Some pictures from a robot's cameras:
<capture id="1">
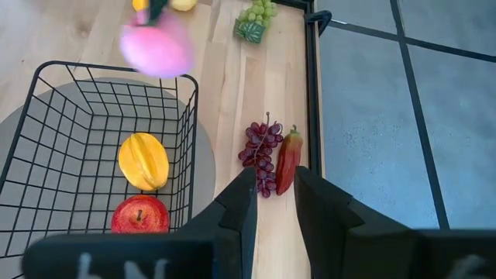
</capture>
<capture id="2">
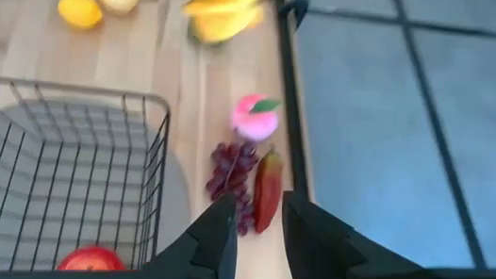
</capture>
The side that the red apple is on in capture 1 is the left.
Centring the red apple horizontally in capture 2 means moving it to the right.
